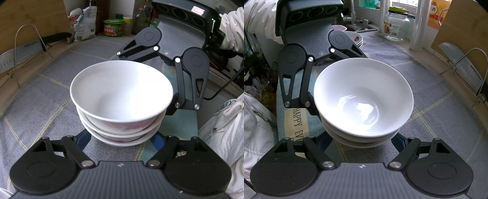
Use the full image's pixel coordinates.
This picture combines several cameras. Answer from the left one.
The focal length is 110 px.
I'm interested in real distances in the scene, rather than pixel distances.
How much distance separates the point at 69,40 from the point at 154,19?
427mm

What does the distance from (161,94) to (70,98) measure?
0.556 feet

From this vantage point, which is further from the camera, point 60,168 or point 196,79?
point 196,79

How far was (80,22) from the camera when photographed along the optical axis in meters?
0.365

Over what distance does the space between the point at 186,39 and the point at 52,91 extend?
273 millimetres

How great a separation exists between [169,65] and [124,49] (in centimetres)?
8.3

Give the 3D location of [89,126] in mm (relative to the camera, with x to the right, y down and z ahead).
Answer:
(-32, 24, 107)

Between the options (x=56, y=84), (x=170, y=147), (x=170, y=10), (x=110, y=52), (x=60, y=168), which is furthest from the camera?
(x=110, y=52)

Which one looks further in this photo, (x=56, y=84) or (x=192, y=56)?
(x=56, y=84)

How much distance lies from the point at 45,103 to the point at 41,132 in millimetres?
66

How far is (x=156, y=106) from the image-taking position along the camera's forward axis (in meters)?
0.131

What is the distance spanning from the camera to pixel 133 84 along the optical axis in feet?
0.526

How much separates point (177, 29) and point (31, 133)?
295 millimetres

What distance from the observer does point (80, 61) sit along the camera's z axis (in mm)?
302

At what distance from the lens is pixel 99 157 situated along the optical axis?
0.147 m

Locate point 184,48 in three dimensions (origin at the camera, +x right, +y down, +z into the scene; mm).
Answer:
(90, -77, 129)

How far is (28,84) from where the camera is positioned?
0.733ft

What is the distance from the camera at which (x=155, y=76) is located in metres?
0.139

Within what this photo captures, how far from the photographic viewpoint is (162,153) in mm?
70

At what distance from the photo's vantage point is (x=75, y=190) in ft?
0.117

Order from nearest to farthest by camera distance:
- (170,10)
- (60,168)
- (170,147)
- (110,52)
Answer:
1. (60,168)
2. (170,147)
3. (170,10)
4. (110,52)

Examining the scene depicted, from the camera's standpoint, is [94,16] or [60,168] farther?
[94,16]

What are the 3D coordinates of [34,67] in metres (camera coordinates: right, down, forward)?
(-0.276, -0.110, 0.269)
